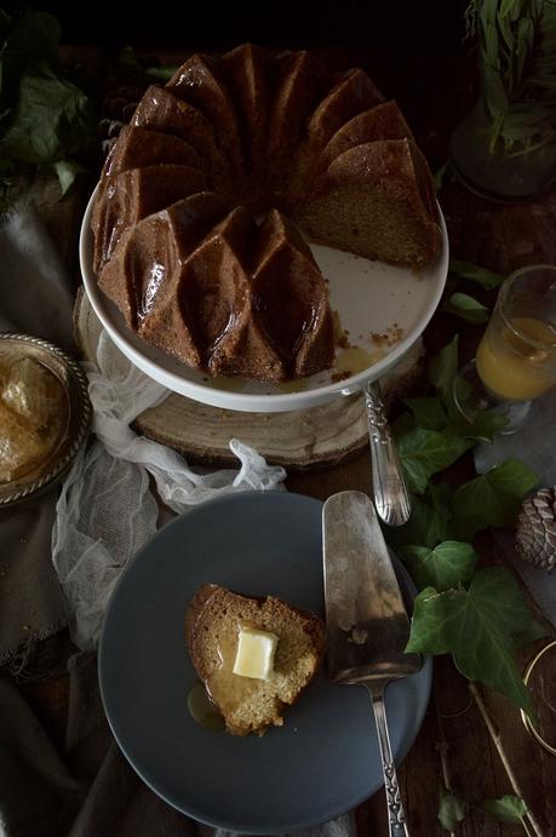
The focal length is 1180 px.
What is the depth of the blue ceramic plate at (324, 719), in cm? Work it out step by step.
Edge pixels: (264, 491), (264, 834)
Actual size ~ 22.3 cm
Size in pixels = 834 - 491 = 343 px
Distance = focal length * actual size / size in pixels = 1180 * 22.3 / 343 = 76.7 cm
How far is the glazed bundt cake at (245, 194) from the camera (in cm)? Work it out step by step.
Edge pixels: (91, 214), (438, 214)
Actual size ~ 23.9 cm
Size in pixels = 438 - 91 = 347 px
Distance = focal length * actual size / size in pixels = 1180 * 23.9 / 347 = 81.3 cm
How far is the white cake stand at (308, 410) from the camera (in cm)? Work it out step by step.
Edge pixels: (79, 270), (447, 270)
Actual size ~ 25.8 cm
Size in pixels = 447 - 79 = 368 px
Distance = focal length * actual size / size in pixels = 1180 * 25.8 / 368 = 82.7 cm
